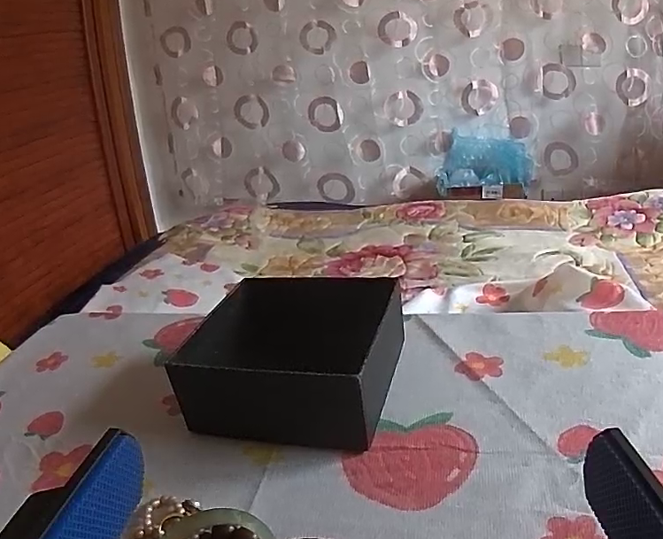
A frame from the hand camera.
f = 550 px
How far is the surface at column 352, row 143 from me, looking through this camera? 7.2 feet
Tell me the depth offset from the surface at column 520, row 252 to the surface at column 612, row 139. 2.3 feet
Can you tell me which is farther away, the surface at column 507, row 184 or the surface at column 529, row 486? the surface at column 507, row 184
Tell me if the surface at column 493, row 8 is nearer to the camera than 15 feet. (yes/no) yes
